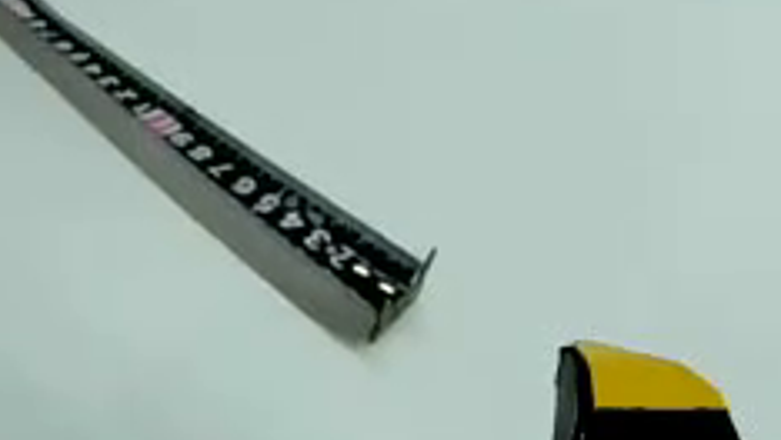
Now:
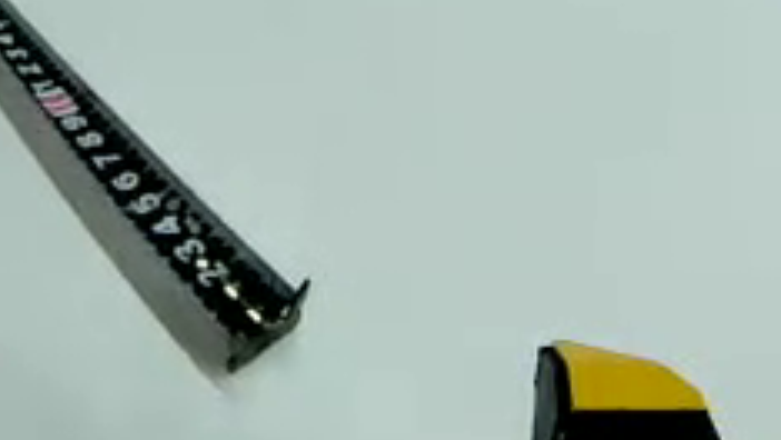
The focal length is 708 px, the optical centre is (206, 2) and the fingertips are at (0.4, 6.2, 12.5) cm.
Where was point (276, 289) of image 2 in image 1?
[403, 263]
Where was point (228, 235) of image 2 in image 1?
[350, 221]
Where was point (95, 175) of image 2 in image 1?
[215, 183]
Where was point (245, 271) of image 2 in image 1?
[371, 251]
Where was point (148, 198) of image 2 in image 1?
[268, 198]
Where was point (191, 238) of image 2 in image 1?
[316, 228]
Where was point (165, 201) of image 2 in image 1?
[284, 199]
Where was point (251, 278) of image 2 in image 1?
[378, 256]
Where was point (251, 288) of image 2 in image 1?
[379, 265]
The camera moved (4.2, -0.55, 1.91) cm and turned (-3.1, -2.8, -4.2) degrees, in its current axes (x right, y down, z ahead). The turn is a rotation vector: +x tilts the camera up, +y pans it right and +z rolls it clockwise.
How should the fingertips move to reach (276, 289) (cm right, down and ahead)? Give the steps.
In image 1: (403, 263)
Lens distortion: large, but it mostly cancels out here
Corrected for the turn = (403, 263) rotated by (3.1, 2.8, 4.2) degrees = (418, 238)
Disparity in x = 418 - 276 = 142 px
Pixels from centre = 418 - 206 = 212 px
Depth = (focal length × move right - pixels from centre × move ahead) / disparity = (708 × 4.2 - 212 × 1.91) / 142 = (2973.6 - 404.92) / 142 = 2568.68 / 142 = 18.1 cm
Right of the camera ≈ 1.9 cm
Down from the camera ≈ 7.8 cm
From the fingertips = (right, down, depth) - fingertips = (1.9, 7.8, 18.1) - (0.4, 6.2, 12.5) = (1.5, 1.6, 5.6) cm
Between the fingers? no
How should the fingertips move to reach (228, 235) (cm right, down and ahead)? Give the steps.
In image 1: (350, 221)
Lens distortion: small
Corrected for the turn = (350, 221) rotated by (3.1, 2.8, 4.2) degrees = (369, 193)
Disparity in x = 369 - 228 = 141 px
Pixels from centre = 369 - 206 = 163 px
Depth = (focal length × move right - pixels from centre × move ahead) / disparity = (708 × 4.2 - 163 × 1.91) / 141 = (2973.6 - 311.33) / 141 = 2662.27 / 141 = 18.9 cm
Right of the camera ≈ 0.6 cm
Down from the camera ≈ 6.5 cm
From the fingertips = (right, down, depth) - fingertips = (0.6, 6.5, 18.9) - (0.4, 6.2, 12.5) = (0.2, 0.3, 6.4) cm
Between the fingers? no
